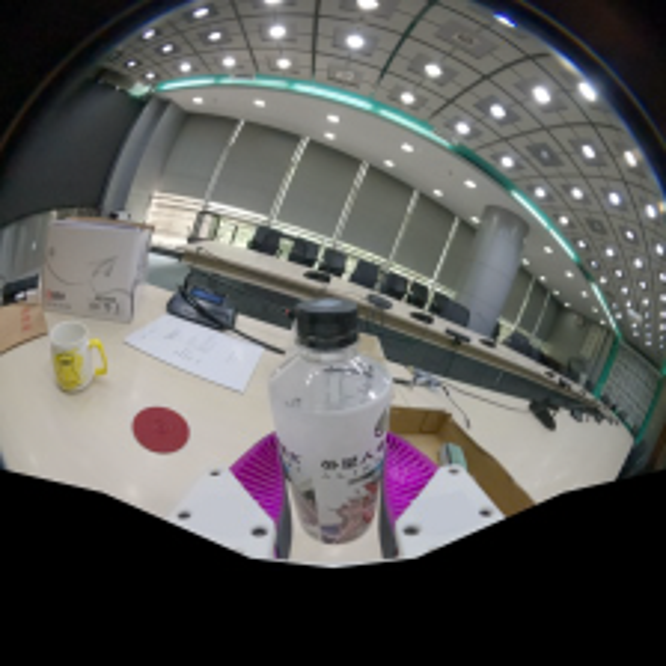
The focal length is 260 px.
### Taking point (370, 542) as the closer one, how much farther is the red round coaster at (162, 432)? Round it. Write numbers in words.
four centimetres

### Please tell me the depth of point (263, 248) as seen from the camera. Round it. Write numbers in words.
four hundred forty-one centimetres

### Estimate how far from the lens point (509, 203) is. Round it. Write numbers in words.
three hundred twenty-six centimetres

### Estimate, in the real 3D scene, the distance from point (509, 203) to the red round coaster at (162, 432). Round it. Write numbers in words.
four hundred ninety-nine centimetres

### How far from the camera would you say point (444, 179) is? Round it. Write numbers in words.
three hundred eighty-two centimetres

